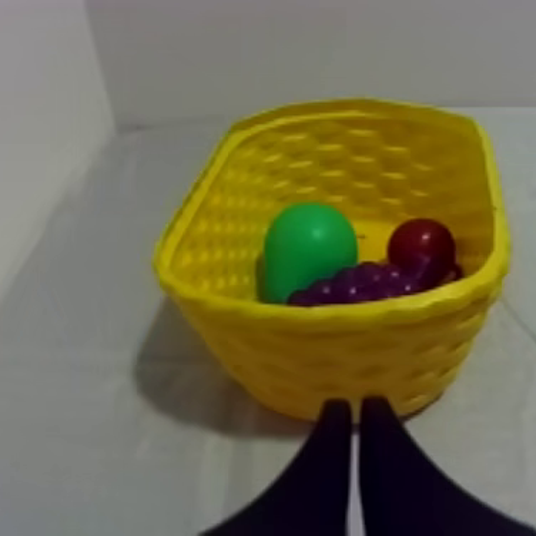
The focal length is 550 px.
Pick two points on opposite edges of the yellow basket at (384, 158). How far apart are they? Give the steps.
Actual size ≈ 19.4 cm
Opposite edges: (154, 267), (507, 251)
Apparent size = √((507 - 154)² + (267 - 251)²) = 353 px
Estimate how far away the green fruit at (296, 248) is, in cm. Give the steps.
Actual size ≈ 6.9 cm
Opposite edges: (264, 266), (348, 221)
Apparent size = √((348 - 264)² + (266 - 221)²) = 95 px
Distance = focal length · actual size / apparent size = 550 · 6.9 / 95 = 39.9 cm
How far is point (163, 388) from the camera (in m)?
0.369
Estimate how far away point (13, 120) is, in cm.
49.2
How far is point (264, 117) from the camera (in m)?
0.423
